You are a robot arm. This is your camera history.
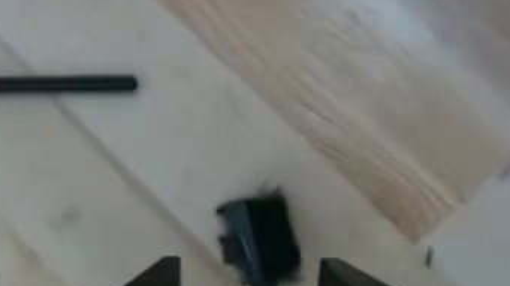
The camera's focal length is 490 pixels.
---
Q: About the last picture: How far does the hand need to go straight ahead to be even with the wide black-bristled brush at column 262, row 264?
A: Approximately 1.1 inches
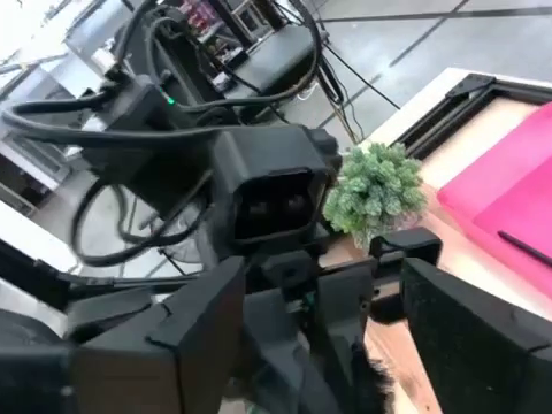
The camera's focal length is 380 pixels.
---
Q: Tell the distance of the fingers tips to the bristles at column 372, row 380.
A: Approximately 2.3 inches
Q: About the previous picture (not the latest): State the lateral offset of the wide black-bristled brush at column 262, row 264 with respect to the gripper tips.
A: Right 0.2 inches
